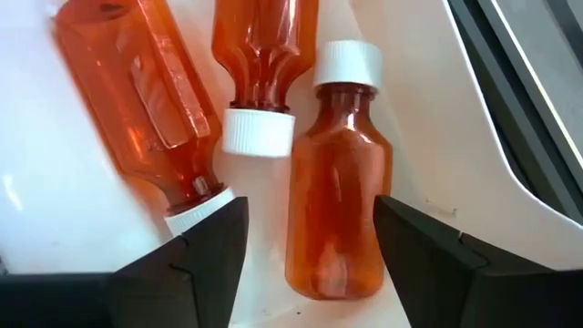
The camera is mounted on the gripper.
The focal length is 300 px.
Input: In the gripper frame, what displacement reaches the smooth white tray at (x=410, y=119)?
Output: right: 0.044 metres / up: 0.027 metres / forward: 0.039 metres
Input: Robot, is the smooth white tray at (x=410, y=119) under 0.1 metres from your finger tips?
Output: yes
